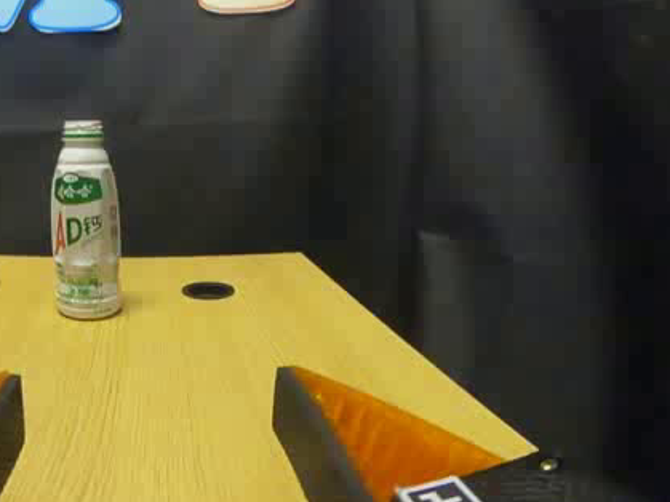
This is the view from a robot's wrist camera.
Of the point at (x=357, y=454) and the point at (x=333, y=39), the one in front from the camera's view is the point at (x=357, y=454).
Measured from the camera, the point at (x=176, y=2) is 0.701 m away.
The direct distance between the point at (x=333, y=39) and the point at (x=357, y=454) works out to 0.813 m.
Measured from the camera, the point at (x=336, y=461) is 0.110 m away.
The range from the camera to the point at (x=493, y=395) is 0.768 m.
The actual distance between the point at (x=576, y=16) and the point at (x=336, y=461) is close to 0.720 m.
Between the point at (x=256, y=307) and the point at (x=576, y=16), the one closer to the camera is the point at (x=256, y=307).
A straight line from the point at (x=256, y=307) to the point at (x=176, y=2) would be 0.566 m long.
